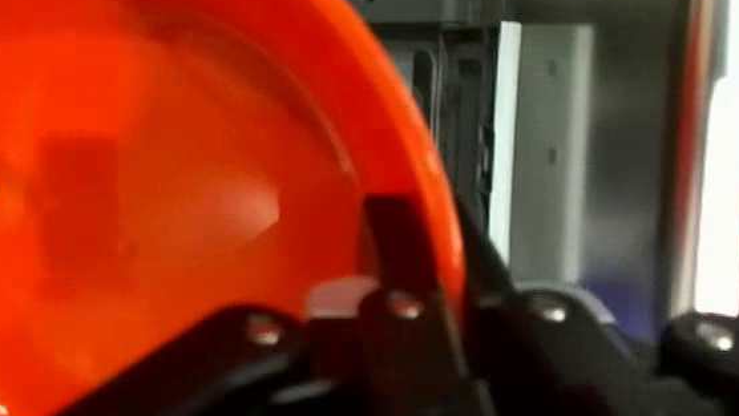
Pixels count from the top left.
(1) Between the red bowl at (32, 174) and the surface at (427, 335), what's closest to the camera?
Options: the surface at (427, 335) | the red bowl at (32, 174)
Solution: the surface at (427, 335)
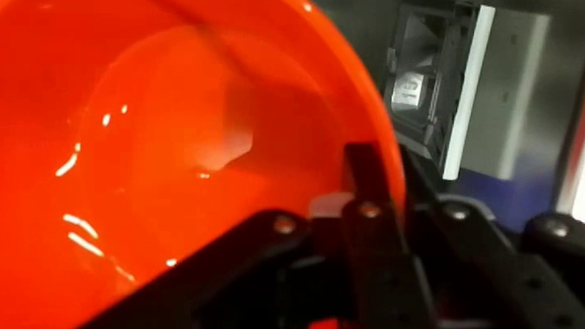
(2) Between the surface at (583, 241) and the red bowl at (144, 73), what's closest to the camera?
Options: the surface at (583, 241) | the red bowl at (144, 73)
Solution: the surface at (583, 241)
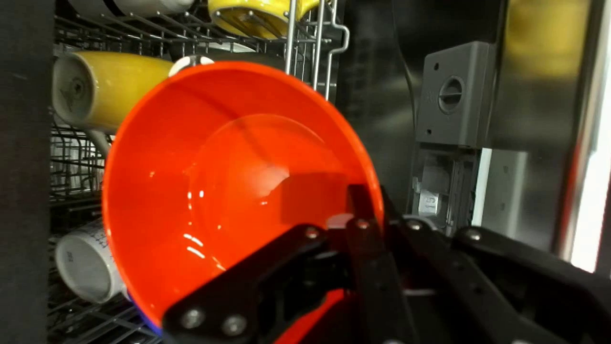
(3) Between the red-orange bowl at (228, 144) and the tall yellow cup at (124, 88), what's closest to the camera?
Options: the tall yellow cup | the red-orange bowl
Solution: the red-orange bowl
